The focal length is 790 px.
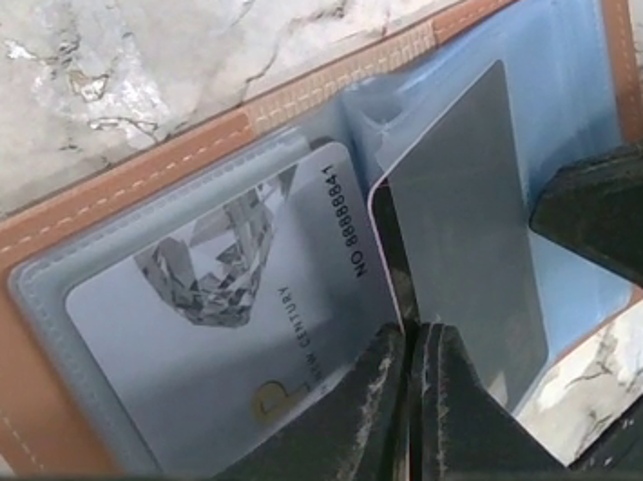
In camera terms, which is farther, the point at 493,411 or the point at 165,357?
the point at 165,357

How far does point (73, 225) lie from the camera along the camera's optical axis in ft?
0.436

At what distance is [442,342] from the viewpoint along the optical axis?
0.421 feet

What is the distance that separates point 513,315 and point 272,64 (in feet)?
0.278

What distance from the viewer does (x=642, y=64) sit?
197 mm

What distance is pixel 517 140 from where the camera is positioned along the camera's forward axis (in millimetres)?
171

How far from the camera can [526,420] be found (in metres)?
0.215

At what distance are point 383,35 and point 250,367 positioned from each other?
0.223 ft

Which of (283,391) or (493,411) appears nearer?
(493,411)

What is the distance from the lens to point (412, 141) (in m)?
0.151

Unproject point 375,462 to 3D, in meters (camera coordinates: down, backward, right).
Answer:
(0.024, -0.084, 0.006)

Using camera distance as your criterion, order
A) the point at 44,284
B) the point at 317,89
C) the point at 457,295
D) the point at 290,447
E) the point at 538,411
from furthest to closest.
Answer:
the point at 538,411
the point at 457,295
the point at 317,89
the point at 44,284
the point at 290,447

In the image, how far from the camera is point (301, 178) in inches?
5.67

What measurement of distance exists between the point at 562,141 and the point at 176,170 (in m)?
0.091

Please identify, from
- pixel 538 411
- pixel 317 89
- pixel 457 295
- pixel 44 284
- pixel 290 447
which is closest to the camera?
pixel 290 447

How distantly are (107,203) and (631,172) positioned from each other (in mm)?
100

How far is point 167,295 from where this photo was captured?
5.32 inches

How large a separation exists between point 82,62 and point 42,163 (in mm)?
17

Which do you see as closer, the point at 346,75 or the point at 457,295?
the point at 346,75

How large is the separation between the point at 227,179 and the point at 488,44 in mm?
63

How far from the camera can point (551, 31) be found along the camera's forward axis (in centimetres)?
16.9

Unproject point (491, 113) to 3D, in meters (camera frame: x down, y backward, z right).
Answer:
(-0.027, -0.164, 0.036)

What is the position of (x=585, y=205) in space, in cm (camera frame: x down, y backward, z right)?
(-0.8, -16.3, 5.7)
